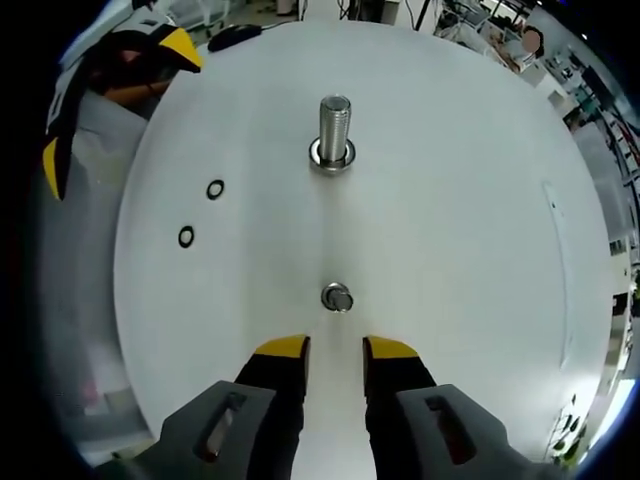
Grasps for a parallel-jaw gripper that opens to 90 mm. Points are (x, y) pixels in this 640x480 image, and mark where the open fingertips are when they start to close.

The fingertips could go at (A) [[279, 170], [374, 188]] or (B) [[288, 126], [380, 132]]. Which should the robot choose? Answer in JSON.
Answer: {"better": "B", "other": "misses"}

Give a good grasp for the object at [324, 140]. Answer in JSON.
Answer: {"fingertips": [[303, 135], [363, 139]]}

